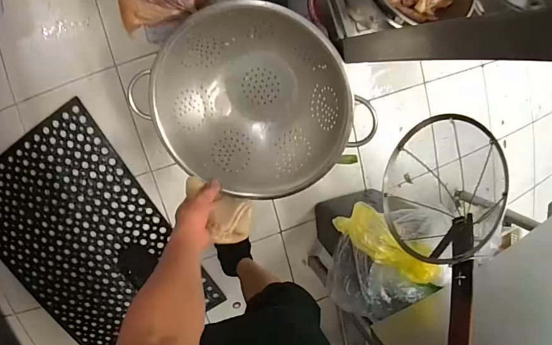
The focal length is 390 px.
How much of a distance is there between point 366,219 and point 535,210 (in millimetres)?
1197

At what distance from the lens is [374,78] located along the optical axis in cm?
117.5

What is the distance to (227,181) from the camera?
26.73 inches

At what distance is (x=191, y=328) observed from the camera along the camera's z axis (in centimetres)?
39.8

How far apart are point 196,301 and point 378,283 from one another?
462 mm

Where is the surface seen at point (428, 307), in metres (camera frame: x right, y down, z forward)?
(0.354, 0.303, 0.794)

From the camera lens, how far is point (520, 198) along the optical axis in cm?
142.5

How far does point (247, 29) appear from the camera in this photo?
0.637 m

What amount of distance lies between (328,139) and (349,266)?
1.189 ft

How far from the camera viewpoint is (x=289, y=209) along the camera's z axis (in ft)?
3.701

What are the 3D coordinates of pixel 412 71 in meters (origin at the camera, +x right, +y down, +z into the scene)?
(0.446, -0.318, 1.162)

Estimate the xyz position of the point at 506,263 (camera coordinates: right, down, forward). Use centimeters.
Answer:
(55.3, 21.4, 77.7)

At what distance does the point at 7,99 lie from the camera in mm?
832

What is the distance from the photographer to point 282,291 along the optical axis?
71.3cm

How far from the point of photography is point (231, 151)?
71.5 cm
